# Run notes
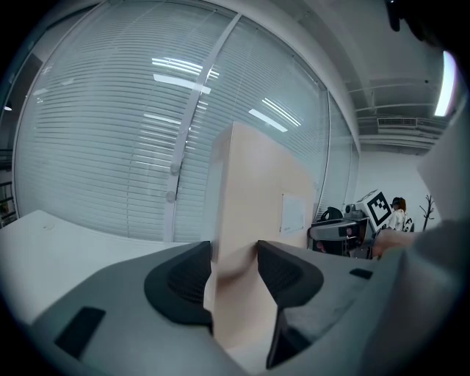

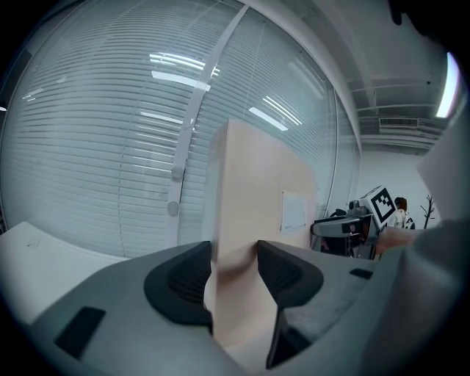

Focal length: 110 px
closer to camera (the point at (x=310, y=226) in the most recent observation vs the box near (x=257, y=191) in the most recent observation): the box near (x=257, y=191) in the most recent observation
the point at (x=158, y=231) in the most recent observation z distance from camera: 28.3 cm
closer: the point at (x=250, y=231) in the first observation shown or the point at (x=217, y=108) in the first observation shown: the point at (x=250, y=231) in the first observation shown
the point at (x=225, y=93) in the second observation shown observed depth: 30.8 cm
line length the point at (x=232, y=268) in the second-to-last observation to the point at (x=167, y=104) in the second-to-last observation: 50.3 cm
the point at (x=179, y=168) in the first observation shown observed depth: 35.3 cm
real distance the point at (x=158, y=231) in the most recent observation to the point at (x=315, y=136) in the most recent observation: 92.9 cm
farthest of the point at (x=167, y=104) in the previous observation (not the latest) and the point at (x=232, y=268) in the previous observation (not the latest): the point at (x=167, y=104) in the previous observation (not the latest)
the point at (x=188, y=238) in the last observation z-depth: 33.2 cm
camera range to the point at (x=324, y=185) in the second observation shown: 72.3 cm
